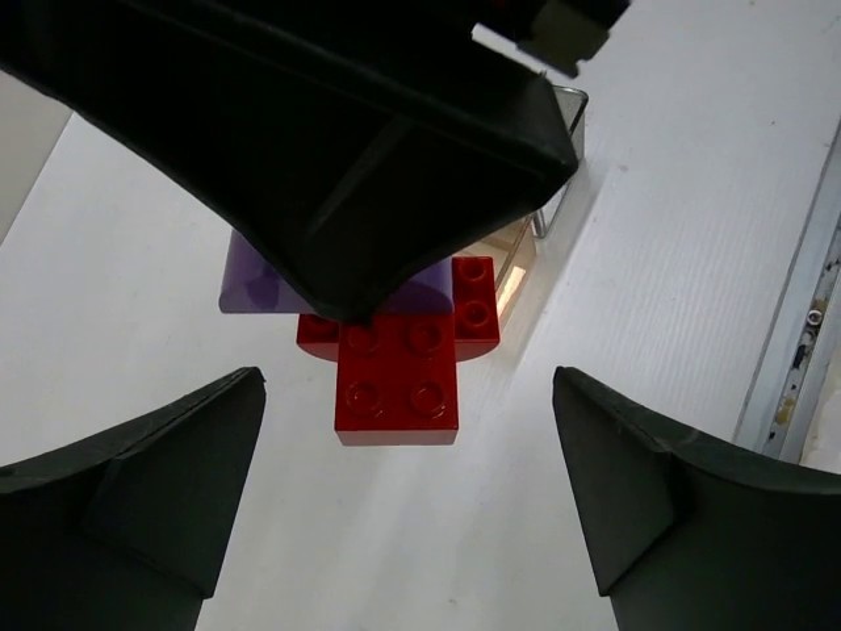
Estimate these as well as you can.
**If the purple lego @ (255,288) is to end up where the red lego @ (396,384) is now, must it go left or right in the camera view? Answer in JSON.**
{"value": "right"}

**From the camera's viewpoint, should the purple lego @ (255,288) be moved left or right to close the sideways gap to the red lego @ (396,384)? Answer in JSON.**
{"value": "right"}

